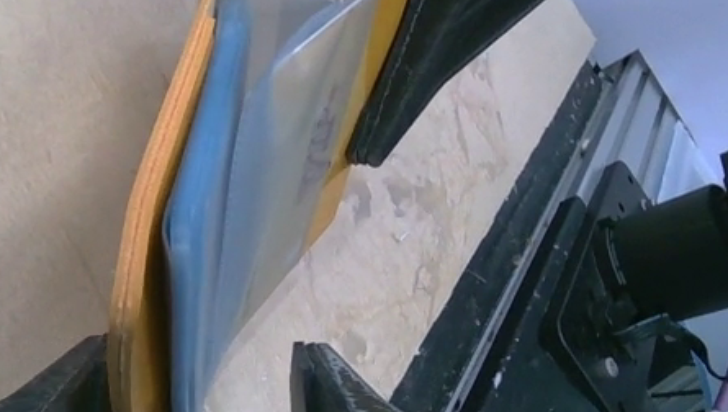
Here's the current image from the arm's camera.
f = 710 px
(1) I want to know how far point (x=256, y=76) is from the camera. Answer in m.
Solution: Roughly 0.115 m from the viewpoint.
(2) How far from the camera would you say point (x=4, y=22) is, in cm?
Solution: 19.1 cm.
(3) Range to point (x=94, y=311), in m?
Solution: The camera is 0.178 m from point (x=94, y=311).
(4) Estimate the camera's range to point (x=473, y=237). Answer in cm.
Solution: Around 34.3 cm.
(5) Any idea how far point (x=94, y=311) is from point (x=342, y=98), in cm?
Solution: Estimated: 8.6 cm.
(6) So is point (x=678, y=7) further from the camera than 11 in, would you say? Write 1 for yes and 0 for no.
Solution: 1
